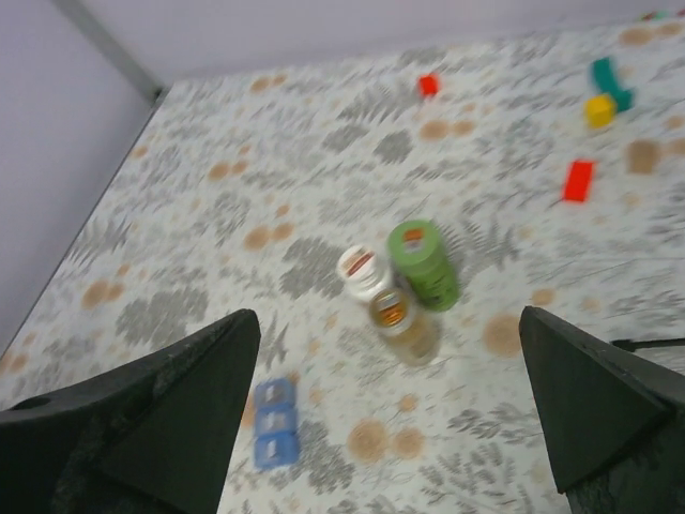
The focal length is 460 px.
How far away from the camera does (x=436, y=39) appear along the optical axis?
2.399 feet

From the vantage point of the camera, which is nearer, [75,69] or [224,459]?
[224,459]

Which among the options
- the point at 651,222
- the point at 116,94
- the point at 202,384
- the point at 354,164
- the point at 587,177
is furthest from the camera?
the point at 116,94

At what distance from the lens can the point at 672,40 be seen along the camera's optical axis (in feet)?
1.799

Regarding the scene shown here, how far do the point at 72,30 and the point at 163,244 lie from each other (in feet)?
1.603

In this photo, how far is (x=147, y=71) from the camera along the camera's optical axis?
1.014 meters

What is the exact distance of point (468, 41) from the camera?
703 mm

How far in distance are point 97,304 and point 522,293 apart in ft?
1.994

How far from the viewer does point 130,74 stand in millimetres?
1000

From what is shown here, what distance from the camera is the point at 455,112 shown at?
634 millimetres

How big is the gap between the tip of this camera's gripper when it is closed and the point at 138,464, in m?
0.083

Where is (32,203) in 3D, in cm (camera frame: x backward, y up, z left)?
(-86.3, 9.2, 53.7)

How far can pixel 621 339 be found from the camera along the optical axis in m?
0.389

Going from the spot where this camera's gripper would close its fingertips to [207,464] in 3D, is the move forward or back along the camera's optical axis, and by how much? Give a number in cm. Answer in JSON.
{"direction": "back", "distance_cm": 3.5}

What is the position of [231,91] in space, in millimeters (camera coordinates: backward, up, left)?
(-891, 308, 204)

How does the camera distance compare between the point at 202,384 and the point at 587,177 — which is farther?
the point at 587,177

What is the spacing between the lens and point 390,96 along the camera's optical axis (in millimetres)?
707

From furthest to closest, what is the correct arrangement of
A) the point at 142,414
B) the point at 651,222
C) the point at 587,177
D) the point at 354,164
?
1. the point at 354,164
2. the point at 587,177
3. the point at 651,222
4. the point at 142,414

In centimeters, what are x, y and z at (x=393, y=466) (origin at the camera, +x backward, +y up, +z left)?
(-43.1, -19.8, -4.9)

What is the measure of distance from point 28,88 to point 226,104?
12.82 inches

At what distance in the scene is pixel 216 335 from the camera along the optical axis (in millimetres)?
122

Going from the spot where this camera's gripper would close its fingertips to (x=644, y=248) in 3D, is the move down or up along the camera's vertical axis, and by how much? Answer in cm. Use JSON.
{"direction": "up", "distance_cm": 2.8}

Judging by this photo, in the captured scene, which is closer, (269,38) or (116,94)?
(269,38)

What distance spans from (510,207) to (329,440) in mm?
325

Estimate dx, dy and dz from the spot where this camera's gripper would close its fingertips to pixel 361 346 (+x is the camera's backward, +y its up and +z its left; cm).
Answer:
(-36.1, -7.8, -0.7)

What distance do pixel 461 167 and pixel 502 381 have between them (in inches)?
11.00

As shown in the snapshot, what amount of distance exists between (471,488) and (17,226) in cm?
84.3
